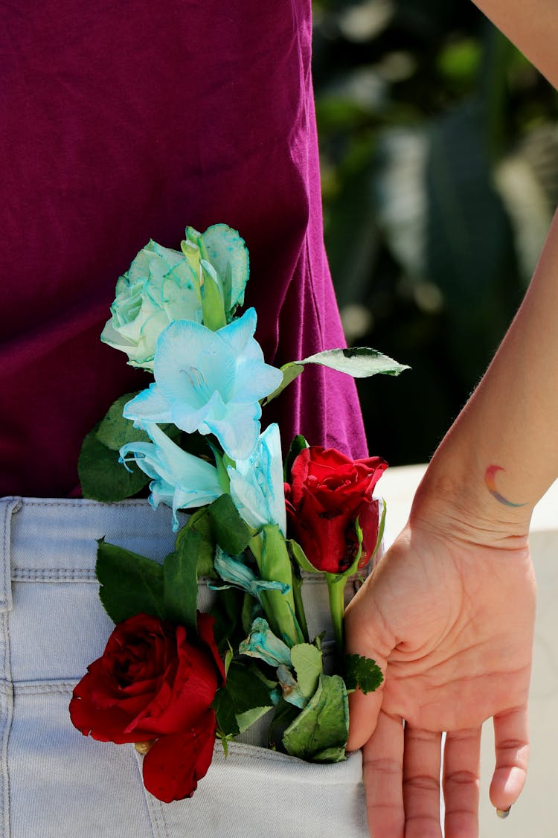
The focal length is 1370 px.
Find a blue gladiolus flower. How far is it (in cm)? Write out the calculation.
Pixel: (210, 382)
Edge pixels: (132, 399), (280, 382)
Apparent size = √((280 - 132)² + (399 - 382)²) = 149 px
True size ≈ 6.7 cm
Distance = focal length · true size / apparent size = 1370 · 6.7 / 149 = 61.6 cm
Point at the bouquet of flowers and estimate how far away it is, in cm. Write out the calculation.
Pixel: (220, 533)
Edge pixels: (191, 793), (207, 232)
Apparent size = √((207 - 191)² + (793 - 232)²) = 561 px
True size ≈ 26.9 cm
Distance = focal length · true size / apparent size = 1370 · 26.9 / 561 = 65.7 cm
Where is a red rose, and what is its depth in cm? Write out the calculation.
Pixel: (155, 699)
Edge pixels: (138, 614), (177, 798)
Apparent size = √((177 - 138)² + (798 - 614)²) = 188 px
True size ≈ 8.7 cm
Distance = focal length · true size / apparent size = 1370 · 8.7 / 188 = 63.4 cm
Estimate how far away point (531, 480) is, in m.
0.707
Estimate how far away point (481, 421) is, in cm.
70.7
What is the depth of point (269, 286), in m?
0.689
